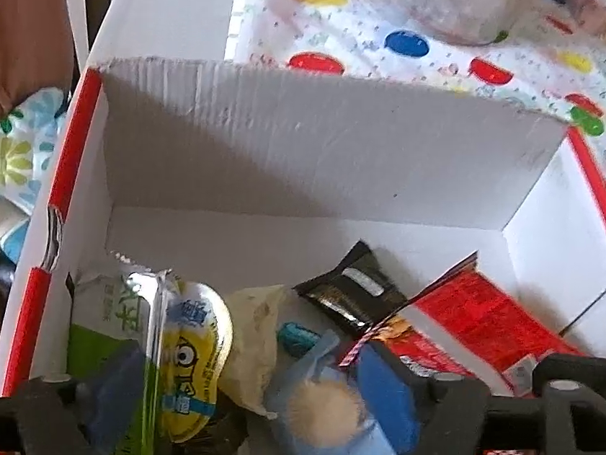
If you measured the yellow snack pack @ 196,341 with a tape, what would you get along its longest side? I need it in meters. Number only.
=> 0.069
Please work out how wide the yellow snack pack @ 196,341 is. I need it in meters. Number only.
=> 0.025
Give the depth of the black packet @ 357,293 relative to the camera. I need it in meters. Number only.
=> 0.291
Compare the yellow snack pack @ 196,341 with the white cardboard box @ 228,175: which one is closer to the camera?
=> yellow snack pack
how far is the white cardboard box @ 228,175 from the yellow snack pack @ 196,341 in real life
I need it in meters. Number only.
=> 0.123
